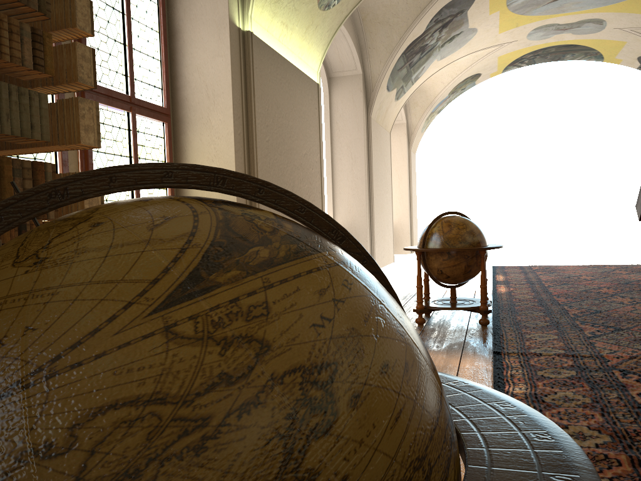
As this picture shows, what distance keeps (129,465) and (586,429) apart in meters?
3.49

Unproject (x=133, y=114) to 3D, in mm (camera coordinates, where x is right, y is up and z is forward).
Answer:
(-2193, 1604, 6515)

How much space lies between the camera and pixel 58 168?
17.9ft

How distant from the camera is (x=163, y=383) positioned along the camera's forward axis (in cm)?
55

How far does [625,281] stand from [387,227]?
7.69 meters

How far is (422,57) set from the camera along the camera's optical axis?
52.9 feet

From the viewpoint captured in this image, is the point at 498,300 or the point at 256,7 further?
the point at 498,300

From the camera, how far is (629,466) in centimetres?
288

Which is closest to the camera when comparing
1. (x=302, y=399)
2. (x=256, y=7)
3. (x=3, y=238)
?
(x=302, y=399)

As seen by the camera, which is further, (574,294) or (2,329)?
(574,294)

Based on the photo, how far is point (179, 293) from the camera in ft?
2.01

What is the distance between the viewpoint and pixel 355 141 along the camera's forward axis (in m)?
14.7

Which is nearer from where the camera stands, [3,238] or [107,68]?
[3,238]

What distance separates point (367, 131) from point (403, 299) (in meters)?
6.91

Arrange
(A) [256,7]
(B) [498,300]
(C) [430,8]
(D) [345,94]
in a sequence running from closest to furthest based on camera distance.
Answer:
(A) [256,7]
(B) [498,300]
(C) [430,8]
(D) [345,94]

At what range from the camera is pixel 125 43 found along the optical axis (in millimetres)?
6511

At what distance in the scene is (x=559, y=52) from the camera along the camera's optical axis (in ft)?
69.0

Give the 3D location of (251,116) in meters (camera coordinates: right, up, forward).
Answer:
(-0.94, 1.85, 7.57)

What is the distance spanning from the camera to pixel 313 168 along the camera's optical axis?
10.1m

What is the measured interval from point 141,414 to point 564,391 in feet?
13.8

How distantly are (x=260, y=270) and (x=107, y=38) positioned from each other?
21.2ft

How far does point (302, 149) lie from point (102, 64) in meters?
4.00

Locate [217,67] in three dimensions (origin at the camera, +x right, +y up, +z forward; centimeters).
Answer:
(-134, 239, 722)
